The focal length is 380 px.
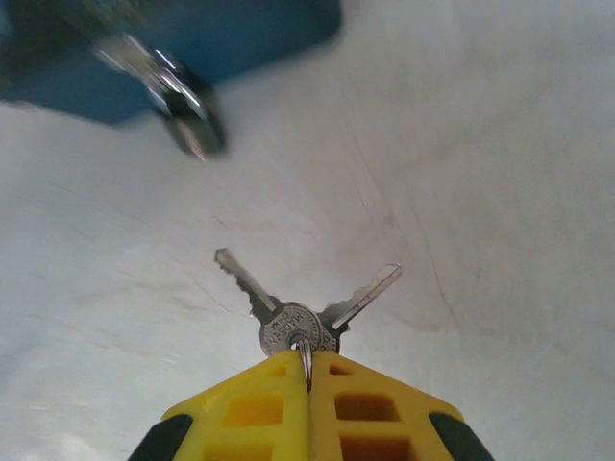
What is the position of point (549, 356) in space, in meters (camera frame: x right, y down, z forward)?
(0.105, 0.053, 0.159)

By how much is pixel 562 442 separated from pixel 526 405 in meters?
0.019

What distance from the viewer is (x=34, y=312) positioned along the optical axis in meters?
0.288

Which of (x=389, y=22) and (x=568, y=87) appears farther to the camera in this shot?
(x=389, y=22)

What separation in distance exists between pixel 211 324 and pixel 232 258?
1.62 inches

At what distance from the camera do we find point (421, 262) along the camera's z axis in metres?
0.178

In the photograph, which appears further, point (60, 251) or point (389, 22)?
point (60, 251)

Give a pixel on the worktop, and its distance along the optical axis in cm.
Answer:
(500,173), 16.5 cm

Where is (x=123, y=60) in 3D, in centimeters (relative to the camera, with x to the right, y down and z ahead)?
(-7.9, -7.6, 16.5)

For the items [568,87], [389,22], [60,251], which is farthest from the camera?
[60,251]

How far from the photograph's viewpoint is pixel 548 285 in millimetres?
159

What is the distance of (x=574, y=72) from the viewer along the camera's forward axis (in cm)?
15.4

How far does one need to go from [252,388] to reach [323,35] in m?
0.164

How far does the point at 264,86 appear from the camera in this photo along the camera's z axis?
20.8 cm

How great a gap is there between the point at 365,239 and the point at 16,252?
278mm

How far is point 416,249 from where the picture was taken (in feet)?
0.588

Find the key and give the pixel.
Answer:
(248, 284)

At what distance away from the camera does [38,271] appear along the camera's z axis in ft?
0.935

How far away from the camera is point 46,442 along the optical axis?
0.286 m
